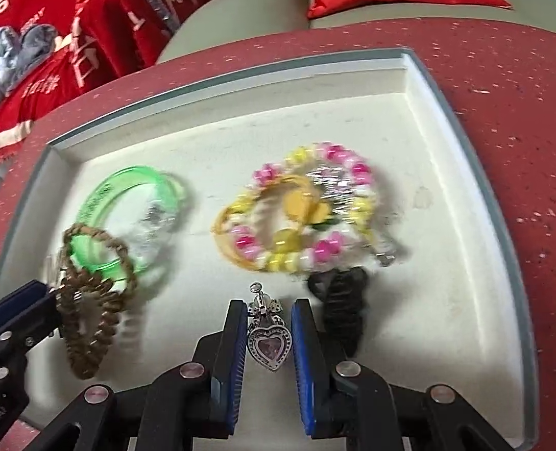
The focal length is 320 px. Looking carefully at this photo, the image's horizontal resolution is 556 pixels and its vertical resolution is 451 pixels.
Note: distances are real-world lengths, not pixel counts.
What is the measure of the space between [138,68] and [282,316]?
2.215ft

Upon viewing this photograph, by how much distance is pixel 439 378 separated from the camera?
0.347ft

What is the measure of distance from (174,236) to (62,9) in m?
1.421

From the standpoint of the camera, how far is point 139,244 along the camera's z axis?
15.5 centimetres

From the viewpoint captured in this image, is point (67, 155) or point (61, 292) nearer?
point (61, 292)

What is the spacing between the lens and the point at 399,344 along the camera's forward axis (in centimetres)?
11.7

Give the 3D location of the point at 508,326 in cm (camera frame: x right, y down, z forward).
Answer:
(8.5, 3.6, 8.9)

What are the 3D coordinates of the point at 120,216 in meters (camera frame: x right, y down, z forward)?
(-0.102, -0.006, 0.187)

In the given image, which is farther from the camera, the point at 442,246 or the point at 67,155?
the point at 67,155

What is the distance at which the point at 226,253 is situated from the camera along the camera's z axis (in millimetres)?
144

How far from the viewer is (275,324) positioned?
0.122 metres

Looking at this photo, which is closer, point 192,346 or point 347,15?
point 192,346

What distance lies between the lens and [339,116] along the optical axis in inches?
7.38

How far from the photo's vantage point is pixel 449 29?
224mm

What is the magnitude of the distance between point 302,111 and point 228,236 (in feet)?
0.335

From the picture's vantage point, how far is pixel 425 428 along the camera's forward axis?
61 millimetres
